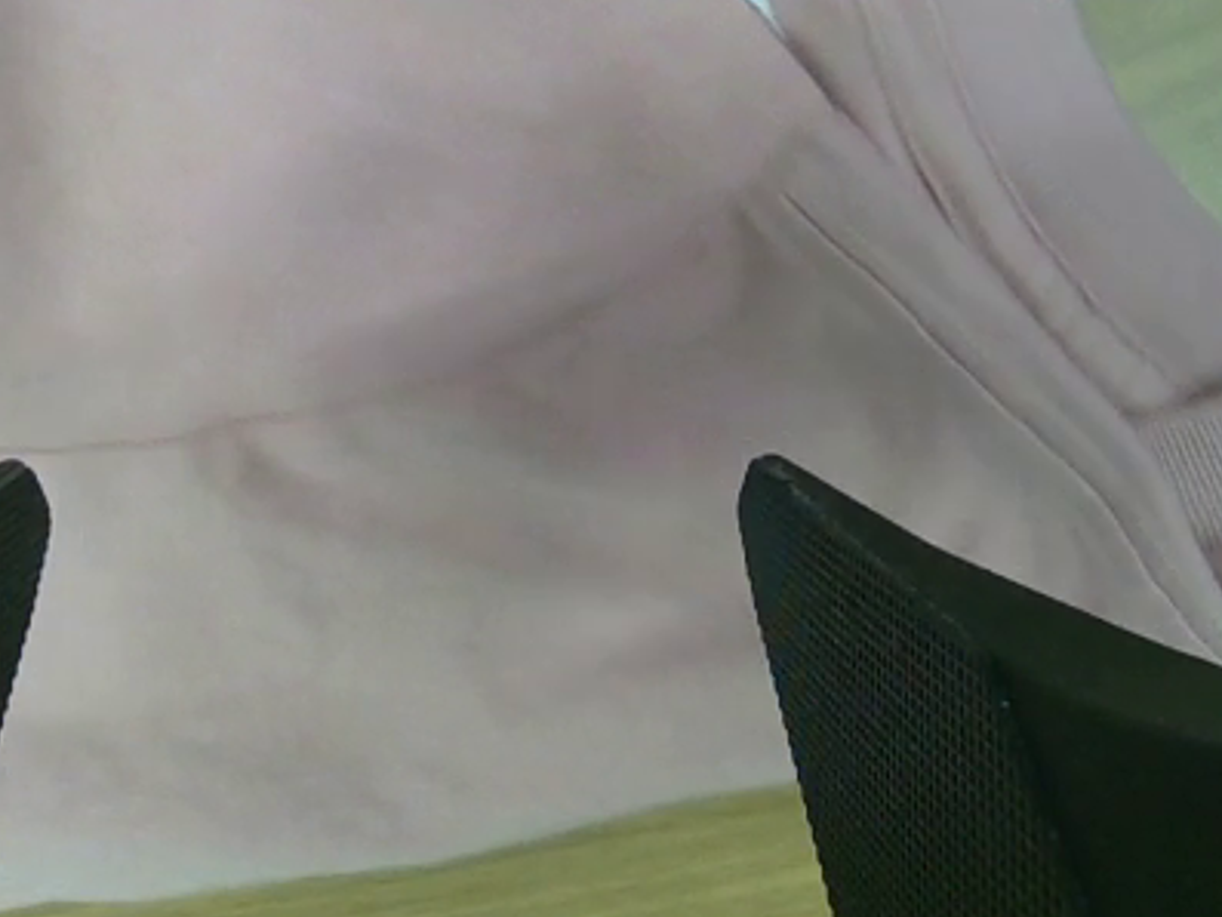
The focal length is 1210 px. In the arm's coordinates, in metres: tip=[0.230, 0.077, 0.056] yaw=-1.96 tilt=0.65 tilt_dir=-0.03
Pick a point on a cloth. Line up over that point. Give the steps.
Cloth: at (195, 32)
Spot straight below the gripper: (479, 363)
Offset right in the image ≈ -0.047 m
Offset up in the image ≈ 0.053 m
Image right, in the arm's axes = (cos(yaw), sin(yaw)) = (cos(-1.96), sin(-1.96)) = (-0.379, -0.925)
Image up, in the arm's axes = (-sin(yaw), cos(yaw)) = (0.925, -0.379)
Move = offset right * image right + offset up * image up = -0.047 * (-0.379, -0.925) + 0.053 * (0.925, -0.379) = (0.067, 0.023) m
Goal = tip + move = (0.230, 0.077) + (0.067, 0.023) = (0.297, 0.100) m
Distance to move = sqrt(0.067^2 + 0.023^2) = 0.071 m
Already lined up (within 0.02 m)? 0.071 >= 0.02, so no
